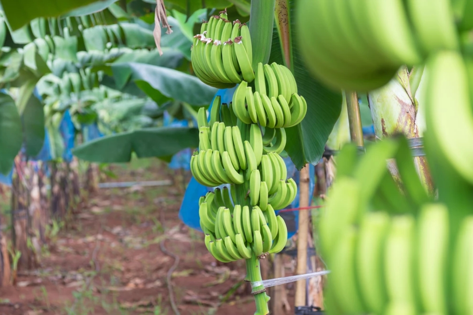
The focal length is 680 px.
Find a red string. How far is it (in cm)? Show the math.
Location: (300, 208)
Edges: (279, 211), (322, 206)
Apparent size = sqrt((322 - 279)**2 + (211 - 206)**2) = 43 px
Actual size ~ 23.4 cm
Depth = focal length * actual size / apparent size = 680 * 23.4 / 43 = 370.0 cm
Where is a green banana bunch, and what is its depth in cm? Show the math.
Location: (239, 228)
Edges: (198, 214), (284, 244)
Apparent size = sqrt((284 - 198)**2 + (244 - 214)**2) = 91 px
Actual size ~ 36.6 cm
Depth = focal length * actual size / apparent size = 680 * 36.6 / 91 = 273.5 cm
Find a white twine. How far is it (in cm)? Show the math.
Location: (287, 279)
Edges: (251, 286), (330, 272)
Apparent size = sqrt((330 - 251)**2 + (286 - 272)**2) = 80 px
Actual size ~ 32.8 cm
Depth = focal length * actual size / apparent size = 680 * 32.8 / 80 = 278.8 cm
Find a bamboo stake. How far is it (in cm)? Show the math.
Location: (302, 236)
Edges: (299, 306), (306, 164)
Apparent size = sqrt((306 - 299)**2 + (306 - 164)**2) = 142 px
Actual size ~ 78.3 cm
Depth = focal length * actual size / apparent size = 680 * 78.3 / 142 = 375.0 cm
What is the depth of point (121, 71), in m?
4.86
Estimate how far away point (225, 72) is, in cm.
274.2
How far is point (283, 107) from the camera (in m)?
2.70
